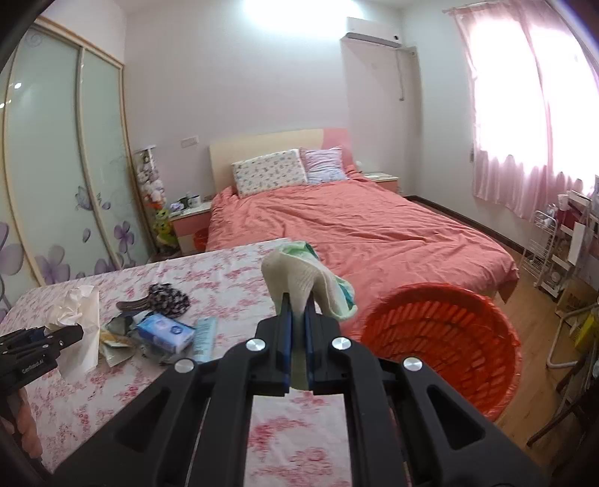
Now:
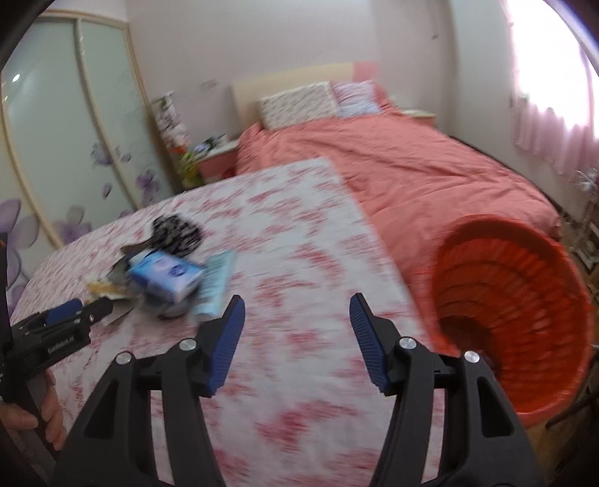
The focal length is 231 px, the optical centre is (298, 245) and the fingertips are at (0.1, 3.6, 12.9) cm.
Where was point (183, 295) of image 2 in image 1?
[181, 348]
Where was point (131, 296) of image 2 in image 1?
[132, 345]
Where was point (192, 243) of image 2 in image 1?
[182, 308]
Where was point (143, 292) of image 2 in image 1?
[148, 344]
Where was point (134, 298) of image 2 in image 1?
[135, 347]
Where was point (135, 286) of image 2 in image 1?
[139, 338]
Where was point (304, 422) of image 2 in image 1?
[272, 431]
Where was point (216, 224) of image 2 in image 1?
[200, 293]
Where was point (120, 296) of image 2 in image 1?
[122, 345]
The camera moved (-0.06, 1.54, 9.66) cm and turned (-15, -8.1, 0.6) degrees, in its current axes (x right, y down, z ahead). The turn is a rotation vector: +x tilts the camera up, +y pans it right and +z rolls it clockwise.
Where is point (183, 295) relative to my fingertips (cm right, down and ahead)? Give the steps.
In image 1: (181, 348)
Lens distortion: too large to triangulate
Depth ~ 20.0 cm
Right of the camera ~ -11.1 cm
Down from the camera ~ 4.9 cm
Offset = (right, down, depth) - fingertips = (-11.1, 4.9, 20.0) - (0.1, 3.6, 12.9) = (-11.2, 1.3, 7.1) cm
Between the fingers? no
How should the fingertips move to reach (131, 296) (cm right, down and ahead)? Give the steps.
In image 1: (132, 345)
Lens distortion: too large to triangulate
Depth ~ 24.5 cm
Right of the camera ~ -22.4 cm
Down from the camera ~ 6.9 cm
Offset = (right, down, depth) - fingertips = (-22.4, 6.9, 24.5) - (0.1, 3.6, 12.9) = (-22.5, 3.3, 11.6) cm
Between the fingers? no
